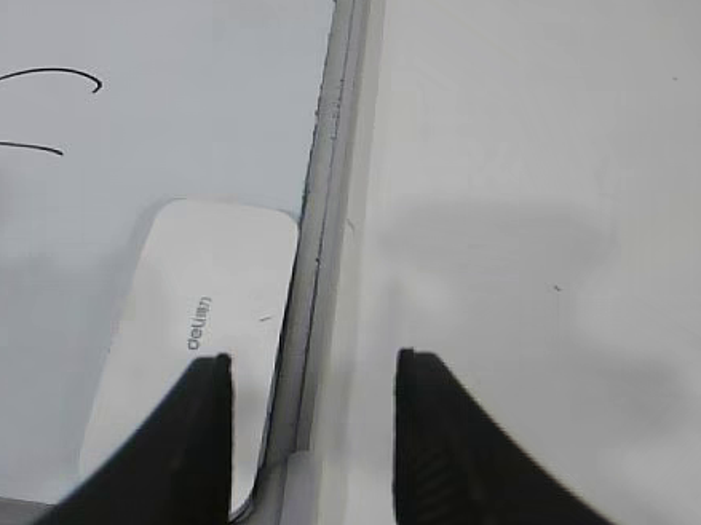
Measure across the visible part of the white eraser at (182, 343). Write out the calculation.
Physical size ≈ 6.1 cm
Endpoints: (118, 330), (274, 364)
Size in pixels = √((274 − 118)² + (364 − 330)²) = 160 px
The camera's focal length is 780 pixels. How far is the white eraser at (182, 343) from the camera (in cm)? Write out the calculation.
Distance from the camera = focal length × physical size / size in pixels = 780 × 6.1 / 160 = 29.7 cm
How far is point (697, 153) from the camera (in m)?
0.415
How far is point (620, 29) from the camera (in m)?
0.469
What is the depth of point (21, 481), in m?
0.295
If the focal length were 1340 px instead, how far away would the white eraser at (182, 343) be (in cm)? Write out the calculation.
Distance from the camera = focal length × physical size / size in pixels = 1340 × 6.1 / 160 = 51.1 cm
